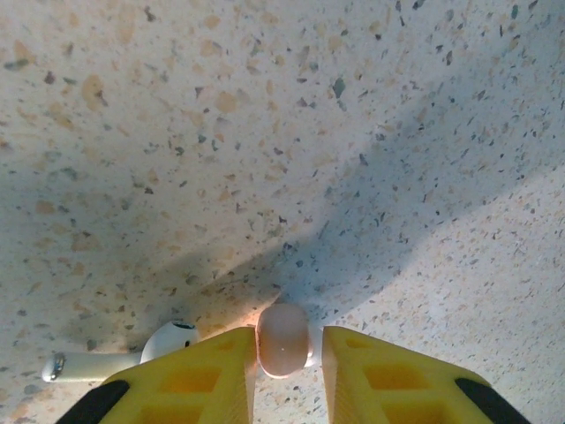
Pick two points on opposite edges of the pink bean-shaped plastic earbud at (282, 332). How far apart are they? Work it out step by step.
Real size: about 1.9 cm
Edge pixels: (279, 303), (287, 375)
Size in pixels = sqrt((287 - 279)^2 + (375 - 303)^2) = 72 px
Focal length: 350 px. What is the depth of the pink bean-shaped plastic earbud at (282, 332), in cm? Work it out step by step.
Distance from the camera = focal length * real size / size in pixels = 350 * 1.9 / 72 = 9.2 cm
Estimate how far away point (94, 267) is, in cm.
7.3
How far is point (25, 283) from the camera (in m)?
0.07
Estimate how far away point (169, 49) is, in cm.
6.3
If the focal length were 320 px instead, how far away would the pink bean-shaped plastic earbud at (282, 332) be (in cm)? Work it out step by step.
Distance from the camera = focal length * real size / size in pixels = 320 * 1.9 / 72 = 8.4 cm
